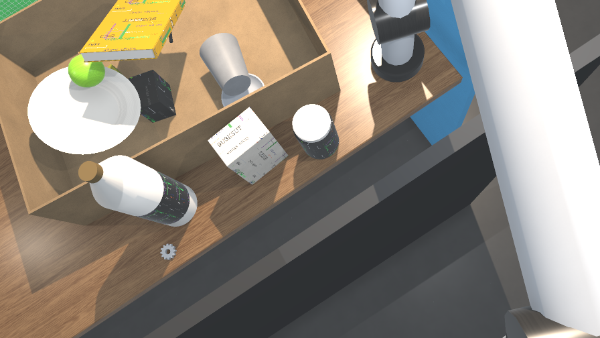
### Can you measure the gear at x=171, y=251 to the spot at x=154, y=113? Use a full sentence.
A straight line from the gear at x=171, y=251 to the spot at x=154, y=113 would be 284 mm long.

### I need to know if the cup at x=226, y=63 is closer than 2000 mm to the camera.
Yes

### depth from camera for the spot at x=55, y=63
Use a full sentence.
By my estimate, the spot at x=55, y=63 is 1148 mm from the camera.

